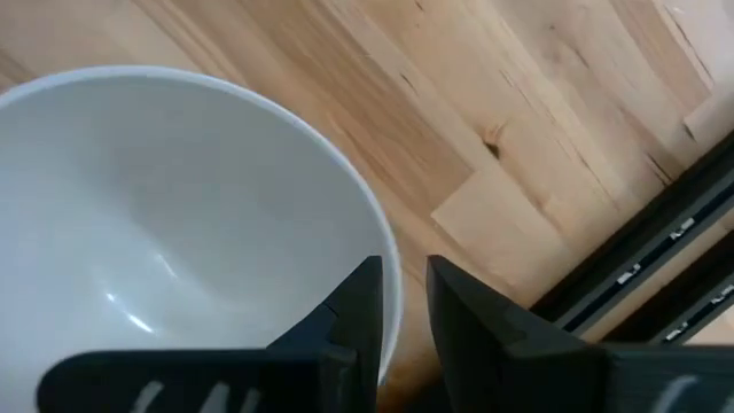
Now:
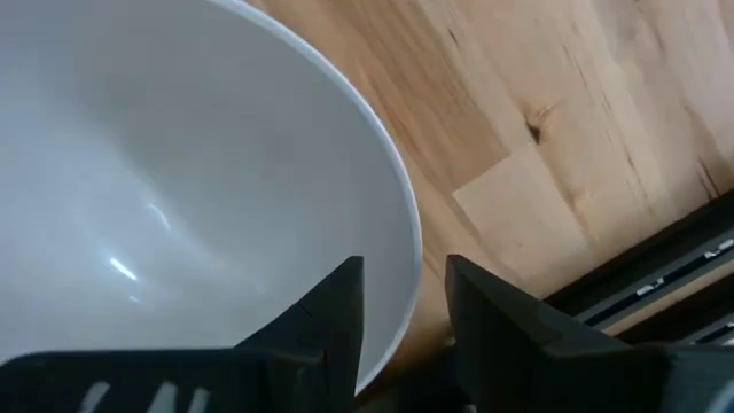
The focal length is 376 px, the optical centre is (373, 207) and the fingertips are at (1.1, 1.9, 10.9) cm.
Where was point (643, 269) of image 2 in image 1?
[618, 259]
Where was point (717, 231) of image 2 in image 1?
[676, 212]
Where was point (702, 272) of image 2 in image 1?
[673, 253]
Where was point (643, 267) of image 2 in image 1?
[619, 257]
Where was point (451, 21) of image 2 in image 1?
[401, 67]
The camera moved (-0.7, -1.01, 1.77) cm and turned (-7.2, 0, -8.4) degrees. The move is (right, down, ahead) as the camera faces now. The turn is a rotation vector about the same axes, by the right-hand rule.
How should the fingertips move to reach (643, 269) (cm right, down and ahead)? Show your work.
Same point in image 1: (618, 259)
Lens distortion: small
Without the rotation = (618, 259) rotated by (7.2, 0, 8.4) degrees = (608, 246)
Disparity in x = 608 - 643 = -35 px
Pixels from centre = 608 - 373 = 235 px
Depth = (focal length × move right - pixels from centre × move ahead) / disparity = (376 × (-0.7) - 235 × 1.77) / (-35) = (-263.2 - 415.95) / (-35) = -679.15 / (-35) = 19.4 cm
Right of the camera ≈ 14.1 cm
Down from the camera ≈ 3.2 cm
Offset = (right, down, depth) - fingertips = (14.1, 3.2, 19.4) - (1.1, 1.9, 10.9) = (13.0, 1.3, 8.5) cm
Between the fingers? no
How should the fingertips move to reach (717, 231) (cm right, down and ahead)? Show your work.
Same point in image 1: (676, 212)
Lens distortion: small
Without the rotation = (676, 212) rotated by (7.2, 0, 8.4) degrees = (675, 209)
Disparity in x = 675 - 717 = -42 px
Pixels from centre = 675 - 373 = 302 px
Depth = (focal length × move right - pixels from centre × move ahead) / disparity = (376 × (-0.7) - 302 × 1.77) / (-42) = (-263.2 - 534.54) / (-42) = -797.74 / (-42) = 19.0 cm
Right of the camera ≈ 17.6 cm
Down from the camera ≈ 1.2 cm
Offset = (right, down, depth) - fingertips = (17.6, 1.2, 19.0) - (1.1, 1.9, 10.9) = (16.5, -0.7, 8.1) cm
Between the fingers? no
